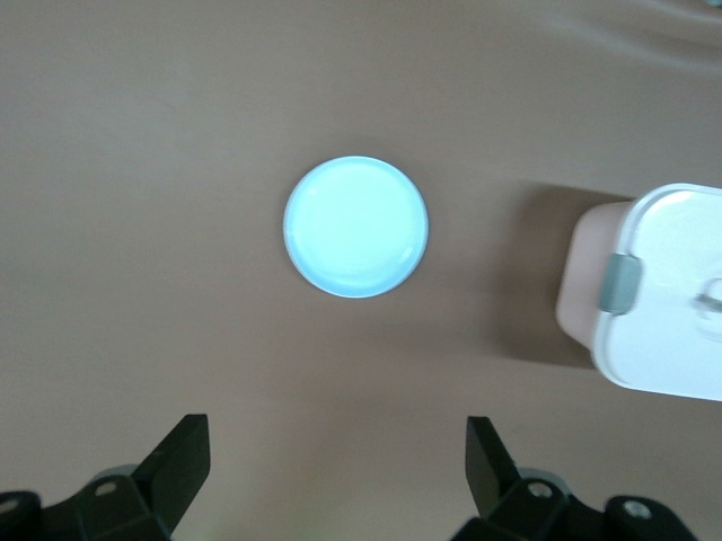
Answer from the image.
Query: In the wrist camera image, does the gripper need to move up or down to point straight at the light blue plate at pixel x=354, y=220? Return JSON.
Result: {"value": "up"}
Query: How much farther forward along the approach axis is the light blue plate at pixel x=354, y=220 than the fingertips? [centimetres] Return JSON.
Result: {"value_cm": 43.2}
